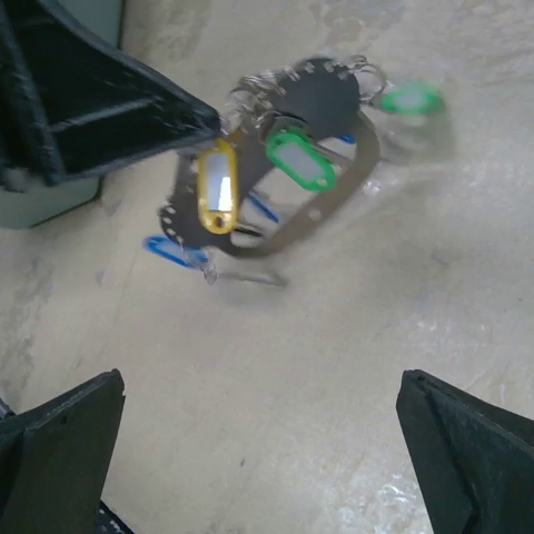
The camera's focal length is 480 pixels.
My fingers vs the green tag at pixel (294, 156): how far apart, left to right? 0.7 inches to the right
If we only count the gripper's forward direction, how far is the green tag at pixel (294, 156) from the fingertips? about 6.0 inches
